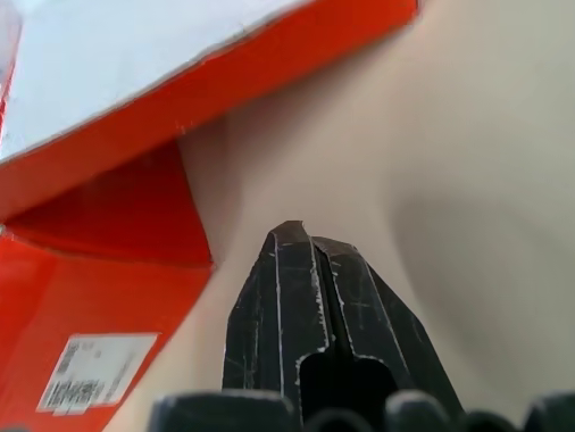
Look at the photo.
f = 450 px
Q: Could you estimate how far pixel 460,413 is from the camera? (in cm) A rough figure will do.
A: Close to 6 cm.
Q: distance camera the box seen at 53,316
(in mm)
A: About 168 mm.
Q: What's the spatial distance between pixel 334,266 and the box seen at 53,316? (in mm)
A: Roughly 138 mm.
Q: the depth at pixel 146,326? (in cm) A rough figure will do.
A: Around 19 cm.
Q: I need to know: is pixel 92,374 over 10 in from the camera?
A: no
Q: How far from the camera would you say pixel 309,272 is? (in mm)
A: It's roughly 71 mm from the lens.
